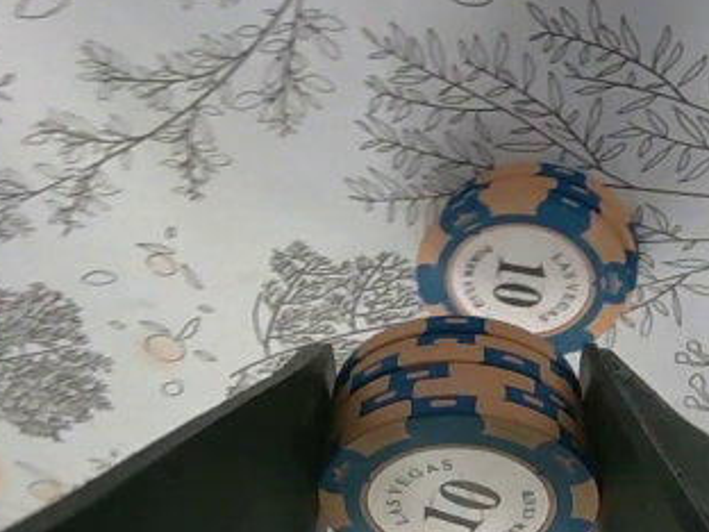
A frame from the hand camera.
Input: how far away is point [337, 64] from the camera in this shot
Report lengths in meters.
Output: It's about 0.157 meters away.
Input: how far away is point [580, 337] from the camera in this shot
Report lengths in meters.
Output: It's about 0.170 meters away.
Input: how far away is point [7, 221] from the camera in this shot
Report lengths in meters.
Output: It's about 0.199 meters away.
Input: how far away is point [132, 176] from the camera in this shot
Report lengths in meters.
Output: It's about 0.183 meters away.
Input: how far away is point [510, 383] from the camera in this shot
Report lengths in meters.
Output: It's about 0.121 meters away.
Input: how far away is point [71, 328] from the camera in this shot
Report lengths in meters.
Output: It's about 0.217 meters away.
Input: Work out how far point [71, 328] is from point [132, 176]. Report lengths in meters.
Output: About 0.051 meters, straight-line.
